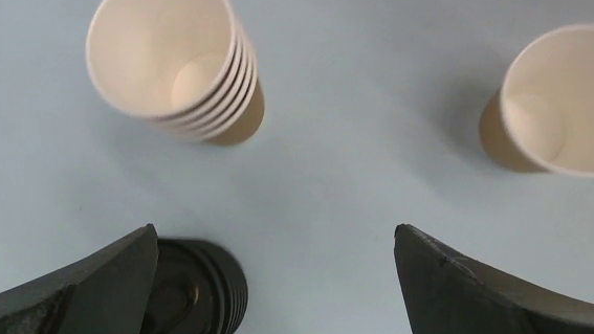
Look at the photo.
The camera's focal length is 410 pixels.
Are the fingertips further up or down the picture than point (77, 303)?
Up
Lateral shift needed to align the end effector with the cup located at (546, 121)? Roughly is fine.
Right: 21 cm
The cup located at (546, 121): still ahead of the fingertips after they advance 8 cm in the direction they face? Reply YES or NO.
YES
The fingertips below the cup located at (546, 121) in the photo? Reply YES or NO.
YES
